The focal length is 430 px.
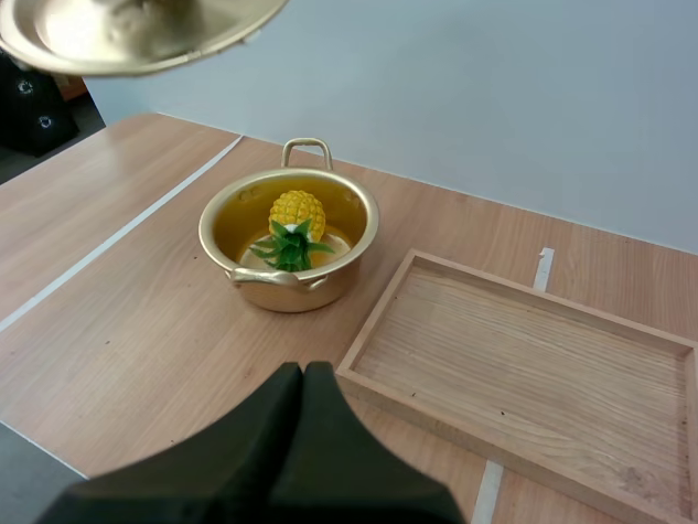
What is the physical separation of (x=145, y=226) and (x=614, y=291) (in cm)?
51.5

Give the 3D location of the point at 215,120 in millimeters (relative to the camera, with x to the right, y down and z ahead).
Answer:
(-205, -217, 658)

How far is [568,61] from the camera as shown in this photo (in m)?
0.392

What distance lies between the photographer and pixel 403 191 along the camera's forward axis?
544 mm

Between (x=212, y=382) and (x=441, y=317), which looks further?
(x=441, y=317)

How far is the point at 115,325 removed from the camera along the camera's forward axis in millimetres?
400

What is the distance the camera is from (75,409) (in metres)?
0.341

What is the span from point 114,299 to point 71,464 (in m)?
0.161

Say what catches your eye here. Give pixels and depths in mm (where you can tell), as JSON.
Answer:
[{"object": "pot", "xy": [243, 260]}, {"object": "pineapple", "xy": [296, 214], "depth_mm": 426}, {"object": "wooden tray", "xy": [527, 383], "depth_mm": 342}]

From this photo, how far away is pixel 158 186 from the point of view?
0.557 m

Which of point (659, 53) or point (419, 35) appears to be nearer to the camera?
point (659, 53)

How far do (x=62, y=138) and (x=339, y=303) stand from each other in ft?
7.567

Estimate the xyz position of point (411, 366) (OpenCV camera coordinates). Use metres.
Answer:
(0.052, 0.087, 0.355)

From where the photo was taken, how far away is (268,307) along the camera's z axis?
399 mm

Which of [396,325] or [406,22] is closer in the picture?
[396,325]

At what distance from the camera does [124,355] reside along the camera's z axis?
0.377 m

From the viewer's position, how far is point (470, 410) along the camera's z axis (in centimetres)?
32.7

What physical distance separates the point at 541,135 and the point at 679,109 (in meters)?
0.116
